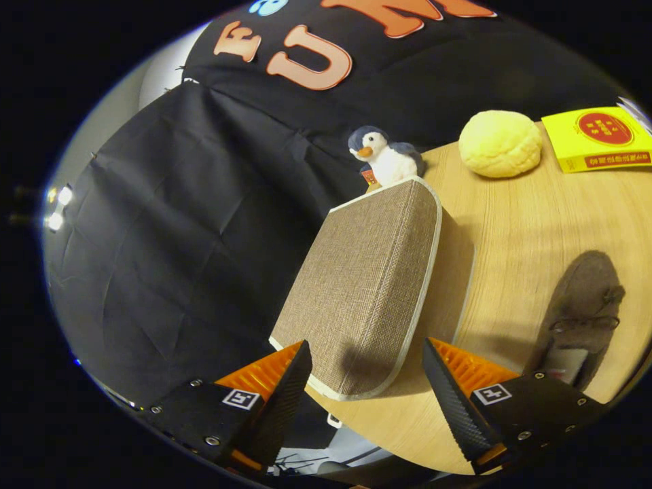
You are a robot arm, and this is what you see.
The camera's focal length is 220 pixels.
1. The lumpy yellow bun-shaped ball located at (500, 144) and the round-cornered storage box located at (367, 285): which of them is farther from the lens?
My answer is the lumpy yellow bun-shaped ball.
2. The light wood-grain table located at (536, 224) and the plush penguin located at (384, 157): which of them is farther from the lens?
My answer is the plush penguin.
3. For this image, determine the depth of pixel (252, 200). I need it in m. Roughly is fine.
Estimated at 0.86 metres.
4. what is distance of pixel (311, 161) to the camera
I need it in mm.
I'd say 924 millimetres.
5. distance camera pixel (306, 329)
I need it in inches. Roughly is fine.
It's roughly 9 inches from the lens.
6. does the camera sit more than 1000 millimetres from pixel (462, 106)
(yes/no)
no
